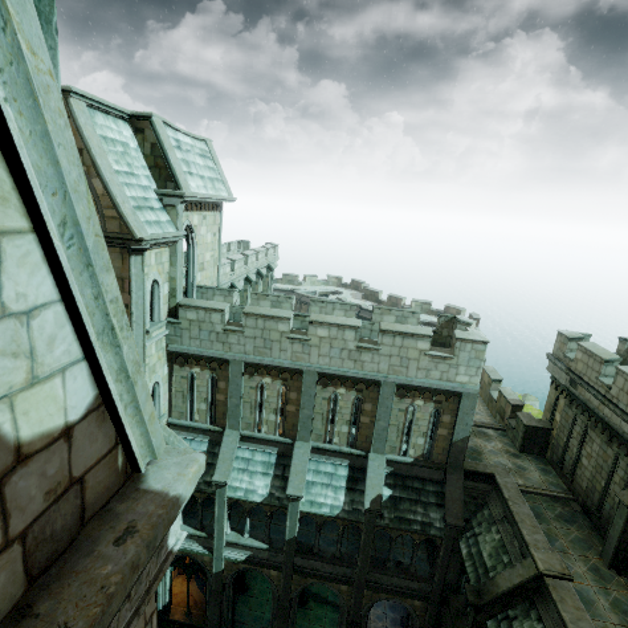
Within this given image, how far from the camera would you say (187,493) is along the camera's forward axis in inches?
113

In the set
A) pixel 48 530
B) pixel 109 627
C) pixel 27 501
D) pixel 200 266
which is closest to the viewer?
pixel 27 501

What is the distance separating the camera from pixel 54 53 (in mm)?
2563

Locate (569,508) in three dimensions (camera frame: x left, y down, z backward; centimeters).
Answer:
(-1010, 776, -1720)

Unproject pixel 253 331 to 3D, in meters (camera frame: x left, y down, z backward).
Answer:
(2.56, 0.77, -17.49)

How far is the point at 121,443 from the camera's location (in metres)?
2.60

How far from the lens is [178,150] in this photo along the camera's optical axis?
17969 mm

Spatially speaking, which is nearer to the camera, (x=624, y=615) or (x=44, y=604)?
(x=44, y=604)

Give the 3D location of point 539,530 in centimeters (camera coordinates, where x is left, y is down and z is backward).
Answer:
(-768, 744, -1469)

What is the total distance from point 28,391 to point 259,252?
31970mm

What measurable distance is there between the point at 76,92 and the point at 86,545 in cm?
1519

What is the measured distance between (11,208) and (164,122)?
59.8ft

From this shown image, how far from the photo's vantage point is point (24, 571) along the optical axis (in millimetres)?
1864

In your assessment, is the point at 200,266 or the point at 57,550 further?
the point at 200,266

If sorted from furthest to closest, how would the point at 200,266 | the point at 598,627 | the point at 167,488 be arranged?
the point at 200,266, the point at 598,627, the point at 167,488

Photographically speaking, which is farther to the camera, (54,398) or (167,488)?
(167,488)

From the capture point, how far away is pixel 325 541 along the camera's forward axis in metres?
20.4

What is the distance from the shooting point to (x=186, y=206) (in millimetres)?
18611

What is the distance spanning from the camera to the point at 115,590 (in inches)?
79.1

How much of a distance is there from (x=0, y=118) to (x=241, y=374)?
1694 centimetres

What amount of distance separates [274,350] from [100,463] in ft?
49.9

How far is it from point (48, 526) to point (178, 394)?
17.7 metres

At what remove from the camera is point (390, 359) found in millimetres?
17073
